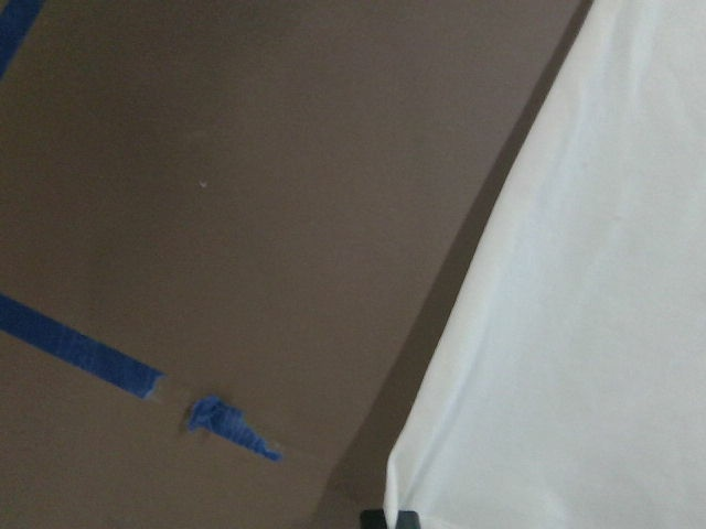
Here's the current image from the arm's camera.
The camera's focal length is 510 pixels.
Input: Does pixel <661, 170> sit beyond the 30 cm mark from the camera? Yes or no?
Output: No.
Input: distance from pixel <661, 170> to pixel <141, 295> in centimetres?
Output: 17.7 cm.
Input: I want to know how far pixel <569, 362> is from the camera. (Unit: centimetres)
Output: 17.0 cm.
Input: Find the distance between pixel <617, 364> and pixel <125, 130>. (Unit: centimetres)
Output: 17.7 cm.
Input: In the actual world, pixel <60, 244> is how far from pixel <394, 489> in centimetres?
Output: 13.1 cm.
Input: Checking: how far is pixel <394, 489> from my camera right now in centimetres?
Output: 16.4 cm.
Input: What's the z-distance of pixel <617, 364> from the camera in centimetres?
Output: 17.1 cm.
Input: distance camera pixel <141, 295>
(Unit: centimetres)
Output: 16.1 cm.
